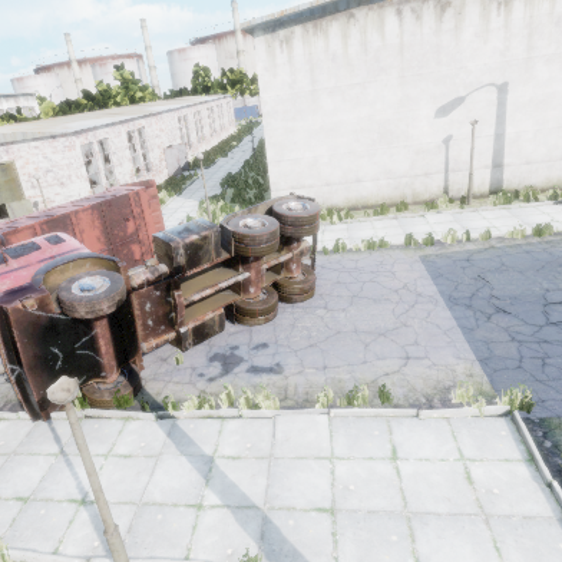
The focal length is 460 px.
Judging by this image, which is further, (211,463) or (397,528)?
(211,463)

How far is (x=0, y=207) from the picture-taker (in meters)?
29.1

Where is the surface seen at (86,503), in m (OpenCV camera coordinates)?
(-3.16, 3.61, 7.17)

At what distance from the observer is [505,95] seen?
1888 centimetres

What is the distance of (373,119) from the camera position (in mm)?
19474

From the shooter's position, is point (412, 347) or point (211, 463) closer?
point (211, 463)

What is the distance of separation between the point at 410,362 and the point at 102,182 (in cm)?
2096

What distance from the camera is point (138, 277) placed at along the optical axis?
31.4 ft

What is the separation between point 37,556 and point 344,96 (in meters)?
18.3

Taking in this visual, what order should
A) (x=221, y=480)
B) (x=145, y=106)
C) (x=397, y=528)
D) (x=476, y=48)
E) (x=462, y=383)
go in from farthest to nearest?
1. (x=145, y=106)
2. (x=476, y=48)
3. (x=462, y=383)
4. (x=221, y=480)
5. (x=397, y=528)

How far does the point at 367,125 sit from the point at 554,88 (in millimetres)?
6912

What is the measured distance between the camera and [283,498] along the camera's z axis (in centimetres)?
707

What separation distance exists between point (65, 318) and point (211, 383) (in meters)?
3.35

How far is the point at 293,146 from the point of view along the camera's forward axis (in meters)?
20.1

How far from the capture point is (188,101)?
163 ft

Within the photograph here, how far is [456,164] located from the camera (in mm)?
20042

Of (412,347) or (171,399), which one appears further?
(412,347)

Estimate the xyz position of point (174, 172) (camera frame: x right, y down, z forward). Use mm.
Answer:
(-8625, -8649, 35718)

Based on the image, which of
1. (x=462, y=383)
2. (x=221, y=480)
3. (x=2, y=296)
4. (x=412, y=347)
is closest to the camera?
(x=221, y=480)

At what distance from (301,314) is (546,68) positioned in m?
14.3

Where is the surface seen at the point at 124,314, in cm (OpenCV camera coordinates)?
(-342, 72, 960)

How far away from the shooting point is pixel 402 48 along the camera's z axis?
18.4 meters

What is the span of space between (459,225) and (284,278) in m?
8.09
